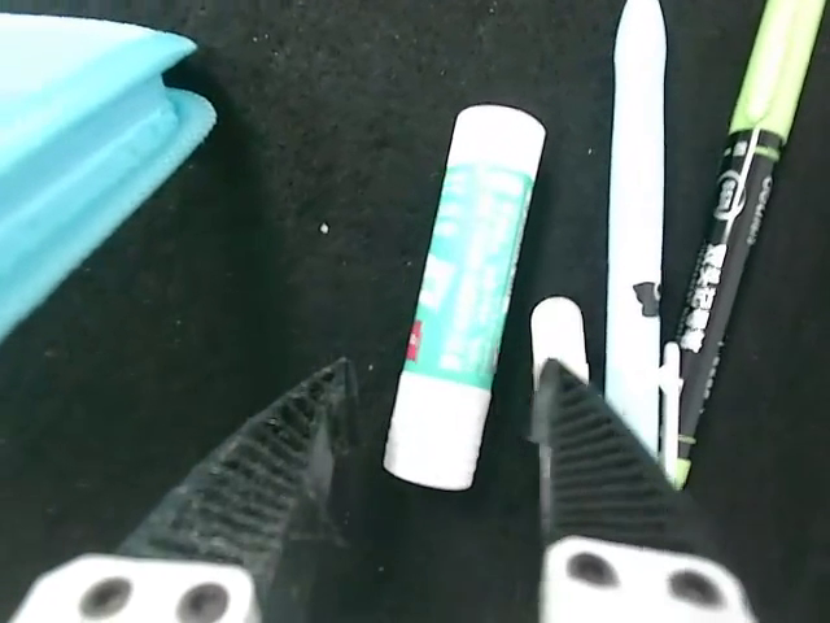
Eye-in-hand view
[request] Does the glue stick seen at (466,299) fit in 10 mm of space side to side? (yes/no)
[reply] no
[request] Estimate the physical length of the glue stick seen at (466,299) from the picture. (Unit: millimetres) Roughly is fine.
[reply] It's 88 mm long.
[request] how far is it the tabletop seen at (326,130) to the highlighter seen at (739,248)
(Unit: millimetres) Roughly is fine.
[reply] 104 mm
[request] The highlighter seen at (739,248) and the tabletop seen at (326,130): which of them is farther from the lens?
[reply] It would be the tabletop.
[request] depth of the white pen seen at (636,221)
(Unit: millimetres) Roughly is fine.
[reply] 136 mm or so.
